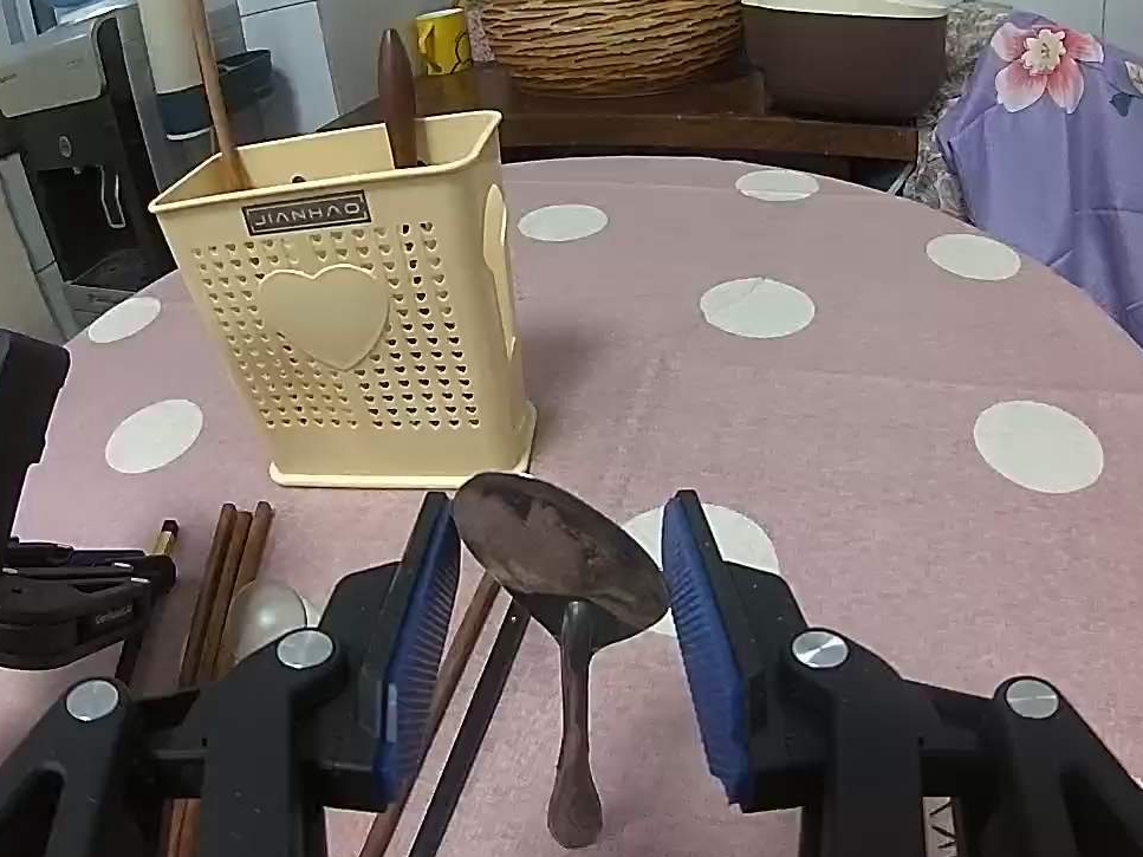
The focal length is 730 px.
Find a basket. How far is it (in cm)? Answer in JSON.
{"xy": [352, 287], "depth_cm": 27.2}
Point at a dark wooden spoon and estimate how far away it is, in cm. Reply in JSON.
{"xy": [562, 559], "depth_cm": 11.1}
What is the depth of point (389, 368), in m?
0.296
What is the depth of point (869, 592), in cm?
24.8
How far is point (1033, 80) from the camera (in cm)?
61.7
